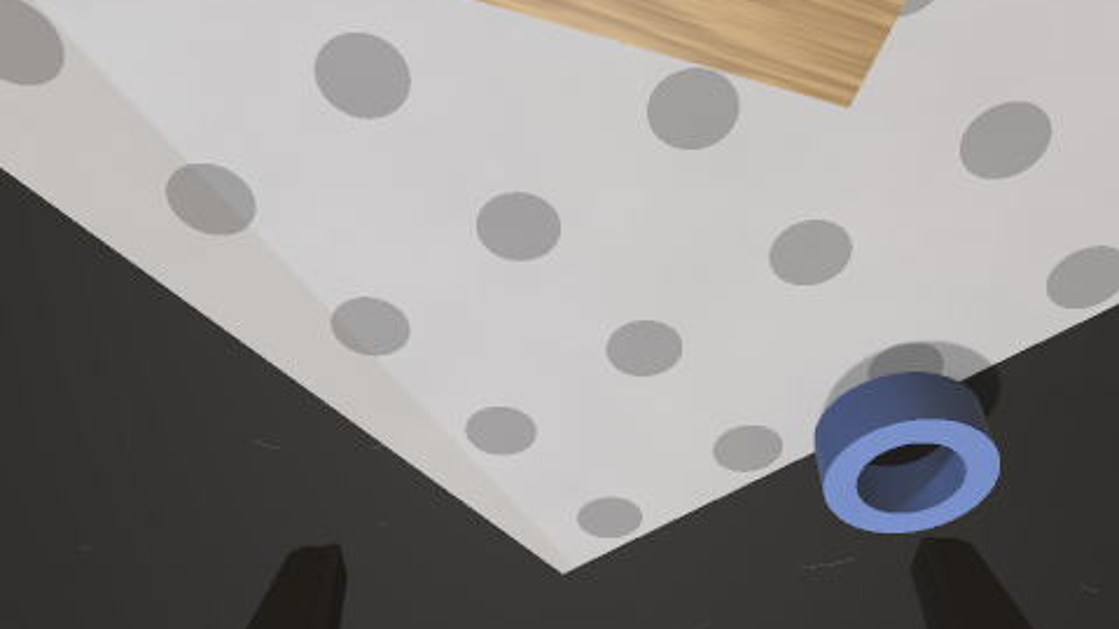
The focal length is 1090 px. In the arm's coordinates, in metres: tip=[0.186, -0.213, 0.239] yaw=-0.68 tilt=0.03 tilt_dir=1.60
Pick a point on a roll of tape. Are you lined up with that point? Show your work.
Roll of tape: pixel (916, 482)
Going straight down, the gripper lands at: (607, 16)
Error right in the image ≈ 0.100 m
Error up in the image ≈ -0.147 m
Image right, in the arm's axes = (cos(yaw), sin(yaw)) = (cos(-0.68), sin(-0.68)) = (0.778, -0.629)
Image up, in the arm's axes = (-sin(yaw), cos(yaw)) = (0.629, 0.778)
Move = error right × image right + error up × image up = 0.100 × (0.778, -0.629) + (-0.147) × (0.629, 0.778) = (-0.015, -0.177) m
Target = tip + move = (0.186, -0.213) + (-0.015, -0.177) = (0.171, -0.390) m
Distance to move = √((-0.015)² + (-0.177)²) = 0.178 m
Lined up (within 0.02 m)? 0.178 ≥ 0.02, so no
